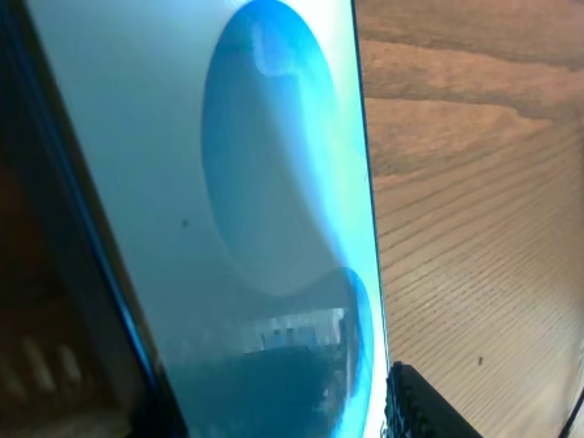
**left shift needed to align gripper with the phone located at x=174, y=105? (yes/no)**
yes

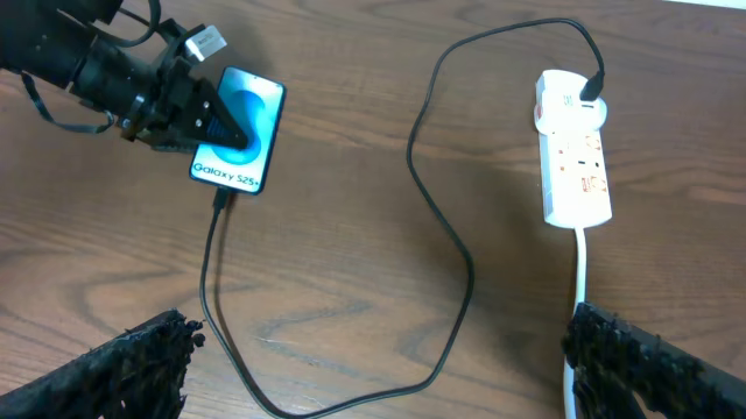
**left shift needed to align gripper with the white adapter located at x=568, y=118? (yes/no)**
no

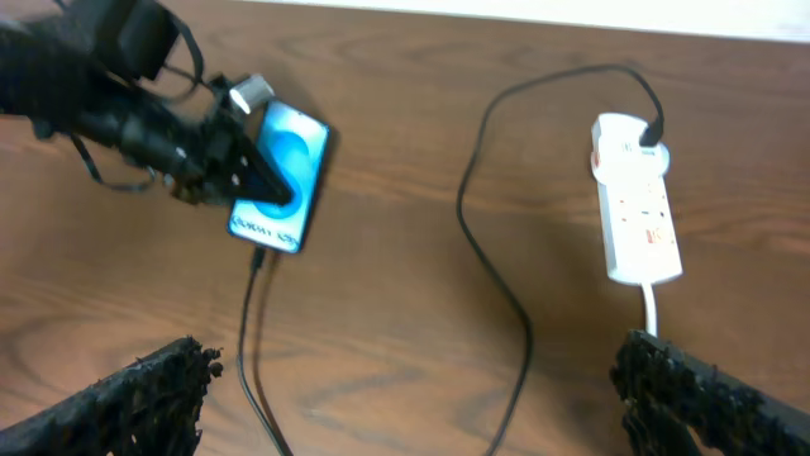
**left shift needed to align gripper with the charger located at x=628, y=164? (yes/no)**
no

